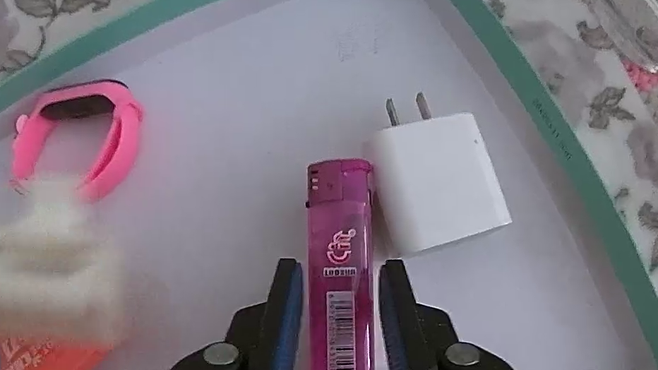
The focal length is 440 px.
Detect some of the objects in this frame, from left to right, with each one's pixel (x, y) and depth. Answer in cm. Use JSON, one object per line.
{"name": "pink fitness band", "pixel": [118, 154], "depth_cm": 15.2}
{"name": "white power adapter", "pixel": [437, 183], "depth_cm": 13.8}

